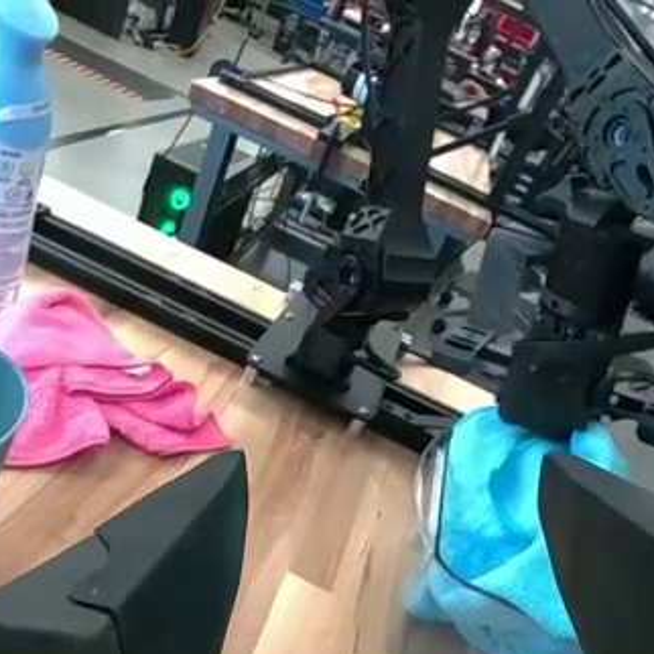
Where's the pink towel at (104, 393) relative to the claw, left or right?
left

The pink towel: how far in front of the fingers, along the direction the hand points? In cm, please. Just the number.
34.7

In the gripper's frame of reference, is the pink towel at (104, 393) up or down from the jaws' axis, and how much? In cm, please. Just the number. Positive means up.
-12.3

